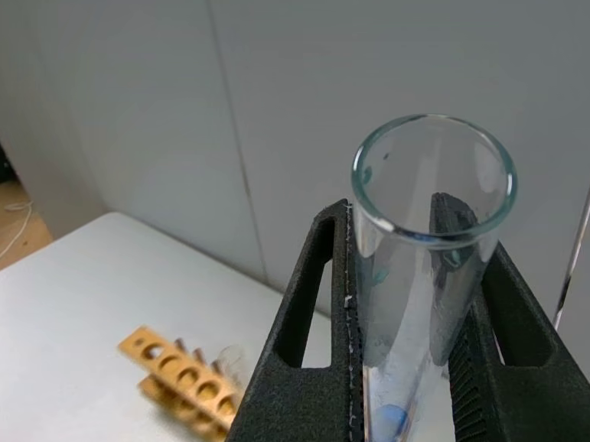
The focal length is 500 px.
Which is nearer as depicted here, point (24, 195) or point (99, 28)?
point (99, 28)

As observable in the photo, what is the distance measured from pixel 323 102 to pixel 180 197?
0.362 m

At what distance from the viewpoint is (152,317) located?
2.362ft

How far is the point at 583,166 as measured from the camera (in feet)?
1.108

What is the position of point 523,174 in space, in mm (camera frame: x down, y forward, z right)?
(-37, 374, 180)

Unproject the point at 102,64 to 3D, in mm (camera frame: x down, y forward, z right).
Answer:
(-211, 714, -256)

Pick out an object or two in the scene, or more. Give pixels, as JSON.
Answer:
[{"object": "glass tube", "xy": [431, 261]}]

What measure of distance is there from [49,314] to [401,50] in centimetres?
62.3

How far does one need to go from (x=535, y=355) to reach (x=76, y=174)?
3.351 ft

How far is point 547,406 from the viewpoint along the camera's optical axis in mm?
75

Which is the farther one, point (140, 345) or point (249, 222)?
point (249, 222)

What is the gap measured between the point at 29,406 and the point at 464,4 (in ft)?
2.079

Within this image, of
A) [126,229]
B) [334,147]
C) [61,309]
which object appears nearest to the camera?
[334,147]

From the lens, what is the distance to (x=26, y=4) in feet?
2.502

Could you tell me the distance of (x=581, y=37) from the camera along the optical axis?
0.983ft

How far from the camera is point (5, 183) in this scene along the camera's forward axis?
2.836 meters

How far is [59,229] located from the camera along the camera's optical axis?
4.184 ft

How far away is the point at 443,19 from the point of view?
359mm
